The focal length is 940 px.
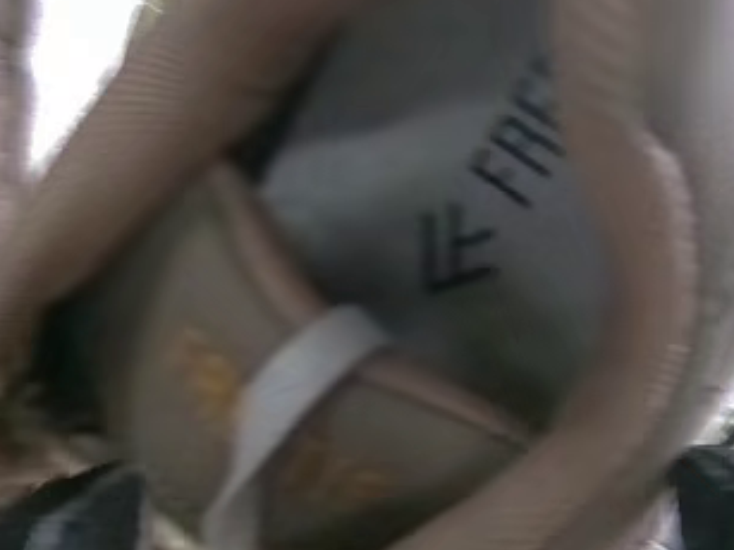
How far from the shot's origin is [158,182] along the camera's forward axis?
109 millimetres

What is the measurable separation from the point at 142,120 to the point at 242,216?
15 mm

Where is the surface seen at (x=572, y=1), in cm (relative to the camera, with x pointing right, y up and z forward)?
(1.6, 2.1, 7.7)

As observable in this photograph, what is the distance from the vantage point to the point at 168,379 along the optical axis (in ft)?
0.369

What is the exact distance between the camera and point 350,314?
105 millimetres

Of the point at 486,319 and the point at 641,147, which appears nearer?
the point at 641,147

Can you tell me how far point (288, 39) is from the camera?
10.0 centimetres

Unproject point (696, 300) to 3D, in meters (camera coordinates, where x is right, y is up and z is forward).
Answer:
(0.030, -0.002, 0.086)

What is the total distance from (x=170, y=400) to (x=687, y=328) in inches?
2.37

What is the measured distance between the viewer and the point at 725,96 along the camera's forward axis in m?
0.081

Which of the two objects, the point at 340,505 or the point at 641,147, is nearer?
the point at 641,147

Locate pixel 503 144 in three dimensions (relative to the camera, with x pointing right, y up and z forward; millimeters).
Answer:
(14, 14, 102)

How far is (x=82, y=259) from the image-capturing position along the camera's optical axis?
11.4 centimetres

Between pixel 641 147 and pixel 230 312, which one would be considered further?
pixel 230 312

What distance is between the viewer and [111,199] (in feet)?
0.359

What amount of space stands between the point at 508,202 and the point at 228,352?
3.6cm

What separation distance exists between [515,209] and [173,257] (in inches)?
1.57

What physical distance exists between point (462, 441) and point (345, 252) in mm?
27

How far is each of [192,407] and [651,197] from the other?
2.33 inches

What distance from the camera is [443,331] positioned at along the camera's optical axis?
0.358 feet

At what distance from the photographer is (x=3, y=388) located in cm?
12.2
